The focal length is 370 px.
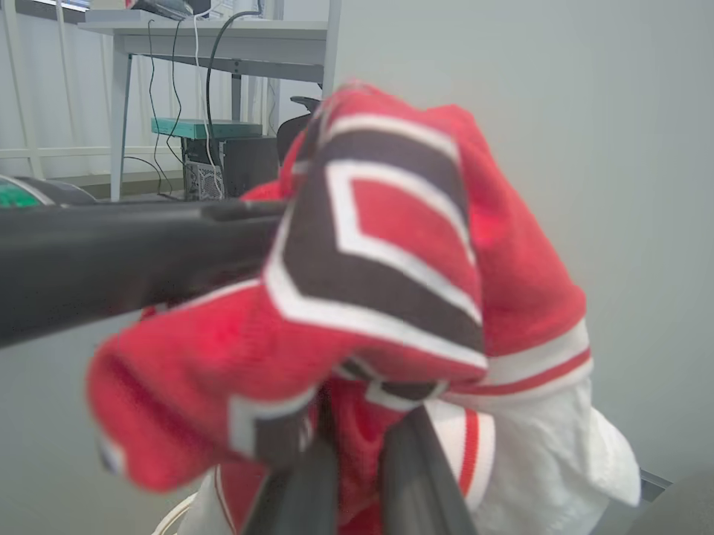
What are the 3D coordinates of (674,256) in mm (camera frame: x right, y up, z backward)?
(494, 17, -561)

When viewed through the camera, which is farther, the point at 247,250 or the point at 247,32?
the point at 247,32

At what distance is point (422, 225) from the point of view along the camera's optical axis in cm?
6.3

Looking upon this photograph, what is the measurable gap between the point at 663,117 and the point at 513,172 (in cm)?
21.3

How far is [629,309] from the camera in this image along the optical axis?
1.997ft

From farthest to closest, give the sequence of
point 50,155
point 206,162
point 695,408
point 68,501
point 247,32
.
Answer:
point 50,155, point 206,162, point 247,32, point 695,408, point 68,501

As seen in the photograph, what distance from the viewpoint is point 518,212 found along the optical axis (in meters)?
0.087

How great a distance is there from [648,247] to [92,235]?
720 millimetres

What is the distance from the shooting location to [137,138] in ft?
7.269

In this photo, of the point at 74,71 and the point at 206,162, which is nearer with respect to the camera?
the point at 206,162

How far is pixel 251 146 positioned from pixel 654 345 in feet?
4.998

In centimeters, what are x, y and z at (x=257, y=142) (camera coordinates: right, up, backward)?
(-43.1, 54.1, -163.5)

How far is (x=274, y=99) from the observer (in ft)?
9.881

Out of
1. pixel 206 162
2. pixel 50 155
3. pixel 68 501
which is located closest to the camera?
pixel 68 501

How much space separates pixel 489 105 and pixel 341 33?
0.325 metres

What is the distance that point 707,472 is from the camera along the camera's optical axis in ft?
1.273

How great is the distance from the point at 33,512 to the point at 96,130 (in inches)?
111.99

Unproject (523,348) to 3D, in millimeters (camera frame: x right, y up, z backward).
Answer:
(44, -21, -95)

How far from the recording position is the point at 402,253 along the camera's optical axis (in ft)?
0.199

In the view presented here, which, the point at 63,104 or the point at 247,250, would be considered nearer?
the point at 247,250

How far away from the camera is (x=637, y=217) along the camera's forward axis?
57.4cm

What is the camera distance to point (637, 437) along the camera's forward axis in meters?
0.645

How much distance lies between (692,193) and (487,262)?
0.653 metres
